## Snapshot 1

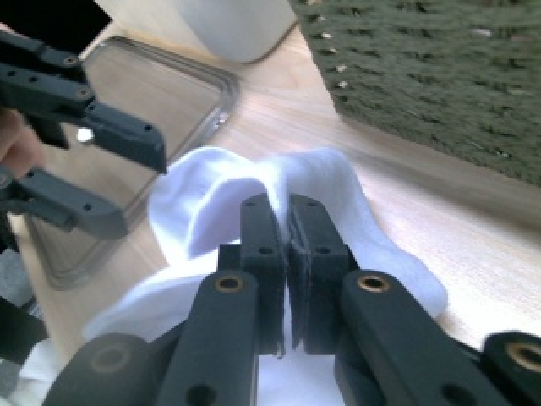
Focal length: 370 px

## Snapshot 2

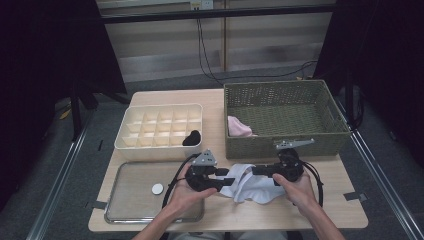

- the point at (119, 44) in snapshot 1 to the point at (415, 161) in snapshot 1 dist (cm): 38.5
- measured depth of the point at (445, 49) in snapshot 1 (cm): 12.9
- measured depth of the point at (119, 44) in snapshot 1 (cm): 42.4
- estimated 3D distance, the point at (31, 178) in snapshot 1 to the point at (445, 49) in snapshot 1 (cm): 15.9
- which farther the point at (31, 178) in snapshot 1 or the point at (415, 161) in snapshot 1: point at (415, 161) in snapshot 1
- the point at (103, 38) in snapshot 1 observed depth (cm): 46.5
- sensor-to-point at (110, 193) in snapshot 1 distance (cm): 28.5
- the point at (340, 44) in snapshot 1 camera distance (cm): 16.6
